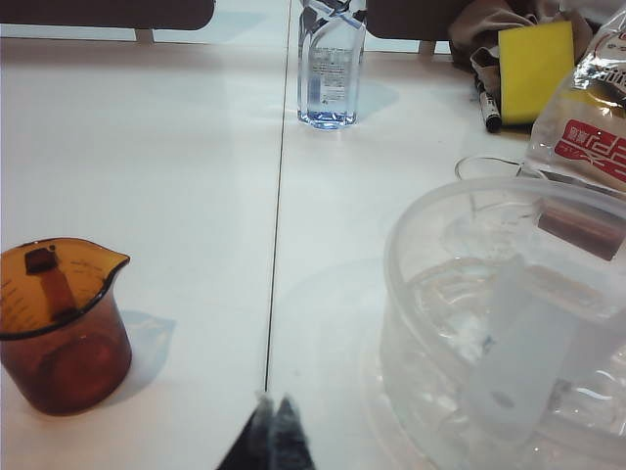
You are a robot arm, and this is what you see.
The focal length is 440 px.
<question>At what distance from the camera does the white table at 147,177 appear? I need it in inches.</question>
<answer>14.3 inches.</answer>
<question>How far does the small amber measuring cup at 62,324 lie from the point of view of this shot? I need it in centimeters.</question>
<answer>17.0 centimeters.</answer>
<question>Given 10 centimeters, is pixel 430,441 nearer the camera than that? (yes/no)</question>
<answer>No.</answer>
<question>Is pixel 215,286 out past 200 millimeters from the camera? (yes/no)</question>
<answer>Yes.</answer>
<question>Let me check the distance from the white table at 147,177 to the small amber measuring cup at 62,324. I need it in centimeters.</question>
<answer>21.4 centimeters.</answer>
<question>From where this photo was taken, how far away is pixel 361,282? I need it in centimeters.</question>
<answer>28.2 centimeters.</answer>
